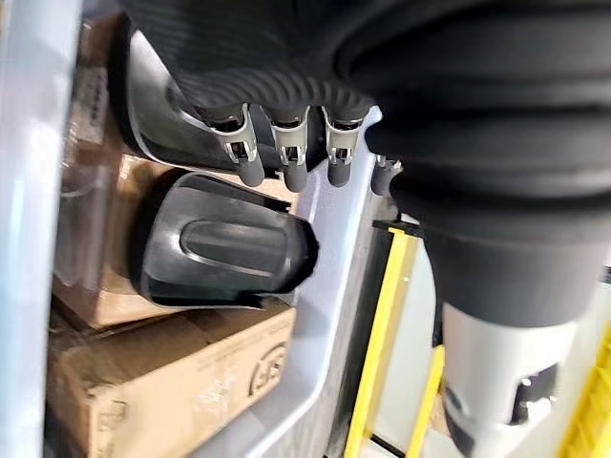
Please report the distance between the lens and point [194, 51]. Reply in plain English.
Answer:
About 7.0 centimeters.
Which is farther from the spot the photo was taken from, point [534, 102] or point [278, 229]? Reply in plain English.
Answer:
point [278, 229]
Point [23, 408] to point [203, 253], how far? Reply in plain English.
Answer:
I get 18.4 centimeters.
Point [23, 408] is how far from the camera? Reply in plain English.
Answer:
Roughly 16.5 centimeters.
Straight-line distance, point [31, 77] to point [259, 203]? Reply in plain English.
Answer:
Around 23.6 centimeters.
How far away from the viewer does point [203, 253] sit? Reply in plain English.
Answer:
The camera is 32.3 centimeters from point [203, 253].
Check whether the distance from the camera to point [259, 203] exceeds 60 centimeters. (yes/no)
Answer:
no
